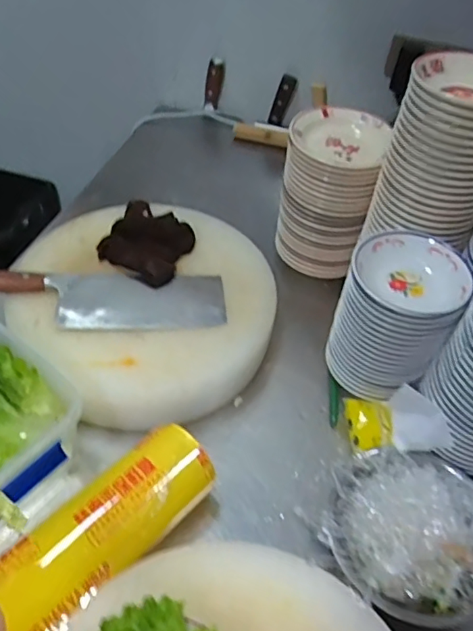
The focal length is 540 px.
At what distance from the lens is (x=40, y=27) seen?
1131mm

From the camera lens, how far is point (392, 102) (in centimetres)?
114.3

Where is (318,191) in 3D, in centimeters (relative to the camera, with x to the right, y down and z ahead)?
(11.1, -16.8, 73.7)

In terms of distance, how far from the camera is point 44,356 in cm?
63.0

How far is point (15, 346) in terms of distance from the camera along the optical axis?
629mm

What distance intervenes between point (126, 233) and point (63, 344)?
18.2 cm

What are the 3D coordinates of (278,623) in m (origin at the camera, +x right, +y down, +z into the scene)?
(0.038, 0.280, 0.494)

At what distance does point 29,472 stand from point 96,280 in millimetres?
275

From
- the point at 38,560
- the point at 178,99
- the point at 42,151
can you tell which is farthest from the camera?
the point at 42,151

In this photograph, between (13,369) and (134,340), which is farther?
(134,340)

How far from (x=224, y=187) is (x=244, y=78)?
228mm

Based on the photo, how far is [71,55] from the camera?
3.849ft

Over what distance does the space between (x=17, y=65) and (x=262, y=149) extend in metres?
0.605

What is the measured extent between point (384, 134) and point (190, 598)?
25.02 inches

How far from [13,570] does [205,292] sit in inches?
15.82

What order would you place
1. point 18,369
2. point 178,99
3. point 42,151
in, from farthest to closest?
point 42,151 > point 178,99 > point 18,369

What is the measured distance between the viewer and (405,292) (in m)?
0.621

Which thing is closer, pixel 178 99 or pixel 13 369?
pixel 13 369

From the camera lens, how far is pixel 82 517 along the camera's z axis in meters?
0.522

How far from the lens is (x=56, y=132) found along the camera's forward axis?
136.5cm

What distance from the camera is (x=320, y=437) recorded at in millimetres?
696

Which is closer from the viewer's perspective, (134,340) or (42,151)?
(134,340)

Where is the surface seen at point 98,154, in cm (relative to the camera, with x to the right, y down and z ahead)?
(-35.7, -41.8, 139.6)
